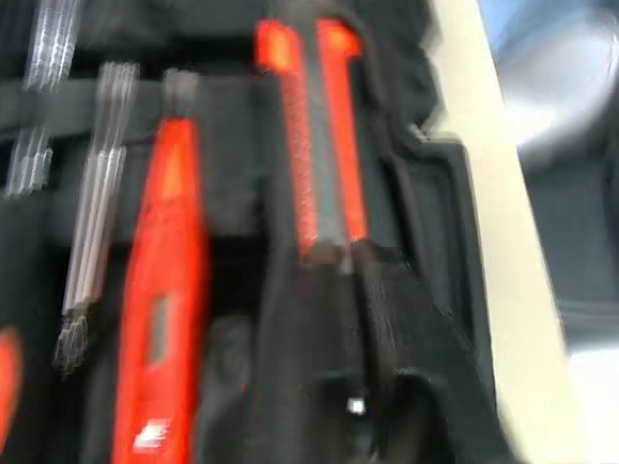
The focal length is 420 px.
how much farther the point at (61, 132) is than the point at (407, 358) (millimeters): 65
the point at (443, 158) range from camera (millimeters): 120
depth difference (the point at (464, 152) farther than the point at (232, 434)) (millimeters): 22
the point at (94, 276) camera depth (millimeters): 111
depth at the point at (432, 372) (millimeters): 59
